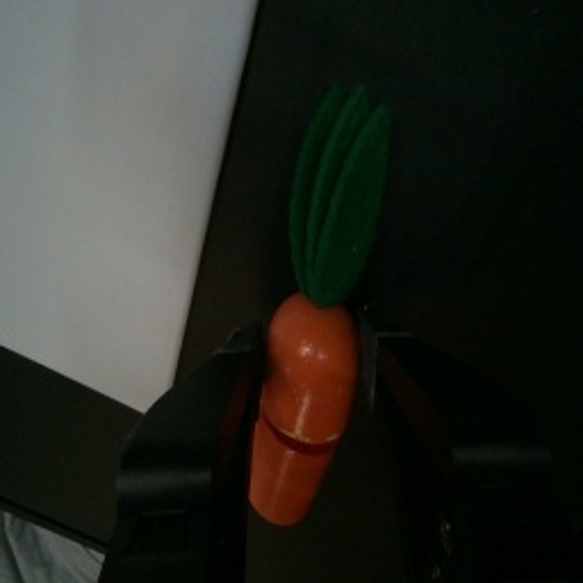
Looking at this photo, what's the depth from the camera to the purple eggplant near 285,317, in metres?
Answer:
not in this picture
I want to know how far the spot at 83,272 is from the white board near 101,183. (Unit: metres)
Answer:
0.034 m
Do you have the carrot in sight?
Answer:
yes
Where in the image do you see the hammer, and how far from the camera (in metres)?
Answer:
no hammer in this image
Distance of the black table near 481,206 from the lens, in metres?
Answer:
0.125 m
